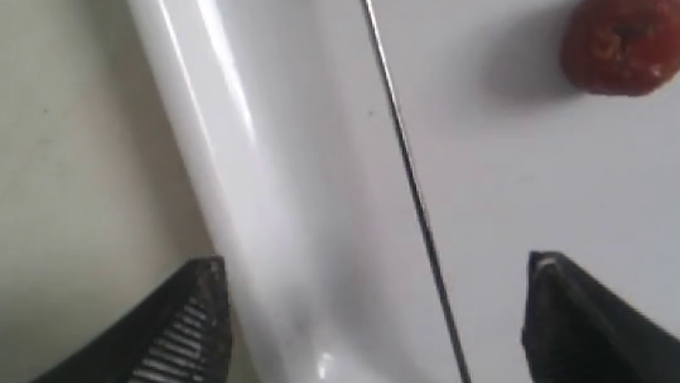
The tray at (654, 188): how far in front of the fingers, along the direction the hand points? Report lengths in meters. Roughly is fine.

0.04 m.

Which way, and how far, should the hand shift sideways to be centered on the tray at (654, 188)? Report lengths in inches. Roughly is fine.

Right: 3 in.

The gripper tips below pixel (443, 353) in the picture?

No.

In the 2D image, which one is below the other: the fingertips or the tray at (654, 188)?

The fingertips.

